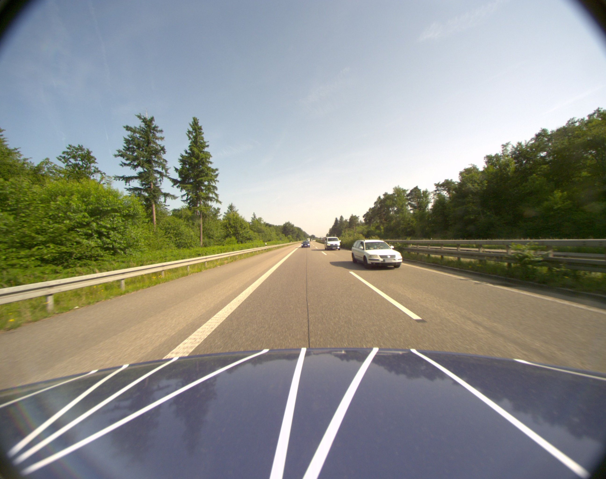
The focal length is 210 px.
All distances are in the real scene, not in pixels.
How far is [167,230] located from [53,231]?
3283cm

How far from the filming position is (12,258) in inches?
251

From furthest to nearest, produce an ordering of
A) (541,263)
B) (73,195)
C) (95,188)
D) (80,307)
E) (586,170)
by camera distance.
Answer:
(586,170), (95,188), (73,195), (541,263), (80,307)

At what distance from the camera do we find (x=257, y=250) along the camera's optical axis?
1024 inches

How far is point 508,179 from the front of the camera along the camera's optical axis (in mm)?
35660

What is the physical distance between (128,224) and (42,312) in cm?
617

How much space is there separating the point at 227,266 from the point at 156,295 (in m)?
7.74

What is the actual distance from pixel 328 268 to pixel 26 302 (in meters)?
10.5

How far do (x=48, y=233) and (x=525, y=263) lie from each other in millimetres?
16227

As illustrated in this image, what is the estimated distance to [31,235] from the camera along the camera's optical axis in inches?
282

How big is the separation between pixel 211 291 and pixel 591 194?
148 feet

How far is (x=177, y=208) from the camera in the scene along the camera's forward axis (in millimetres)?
49025

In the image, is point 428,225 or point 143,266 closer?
point 143,266

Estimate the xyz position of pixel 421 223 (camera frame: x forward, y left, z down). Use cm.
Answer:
(6295, -3461, -539)

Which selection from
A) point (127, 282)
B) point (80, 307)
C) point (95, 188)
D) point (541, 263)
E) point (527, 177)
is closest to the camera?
point (80, 307)

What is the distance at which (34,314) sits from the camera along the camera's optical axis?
481 cm

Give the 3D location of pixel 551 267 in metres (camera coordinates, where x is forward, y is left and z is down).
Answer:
(6.42, -7.46, 0.77)

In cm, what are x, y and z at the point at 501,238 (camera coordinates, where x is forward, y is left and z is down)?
(3300, -3053, -53)

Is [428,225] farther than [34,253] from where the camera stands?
Yes

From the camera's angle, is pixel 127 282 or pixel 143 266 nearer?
pixel 127 282

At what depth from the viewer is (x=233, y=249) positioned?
2212 cm

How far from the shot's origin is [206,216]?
5413cm

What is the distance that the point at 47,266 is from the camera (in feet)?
25.4
